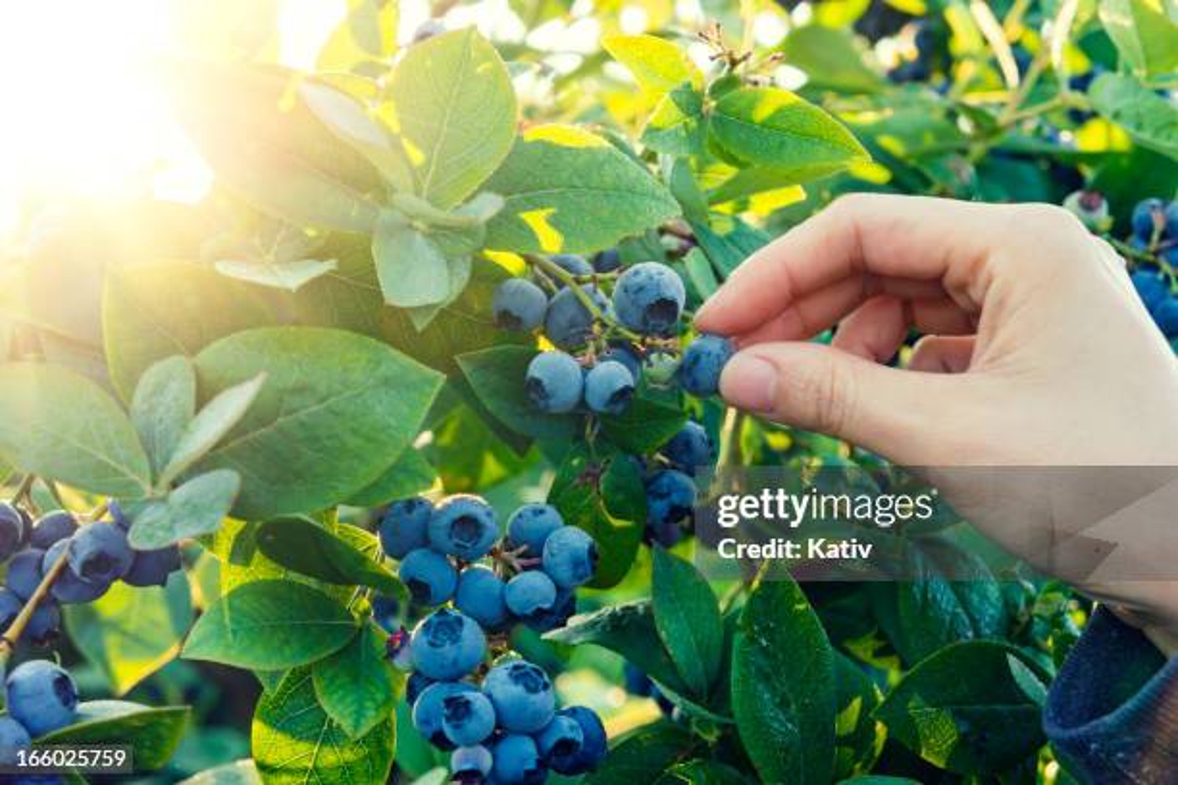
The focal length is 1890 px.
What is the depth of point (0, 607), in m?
0.425
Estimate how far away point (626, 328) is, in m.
0.474
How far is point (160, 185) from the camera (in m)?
0.447
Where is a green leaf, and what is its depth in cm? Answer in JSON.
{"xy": [314, 412], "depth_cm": 39.2}
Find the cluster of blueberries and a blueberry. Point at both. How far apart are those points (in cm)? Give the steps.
Cluster of blueberries: at (620, 358), depth ≈ 47.8 cm
Blueberry: at (447, 645), depth ≈ 42.7 cm
Offset across the image ≈ 7.7 cm
Depth offset = 47.8 − 42.7 = 5.1 cm
Total distance = √(offset across the image² + depth offset²) = √(7.7² + 5.1²) = 9.2 cm
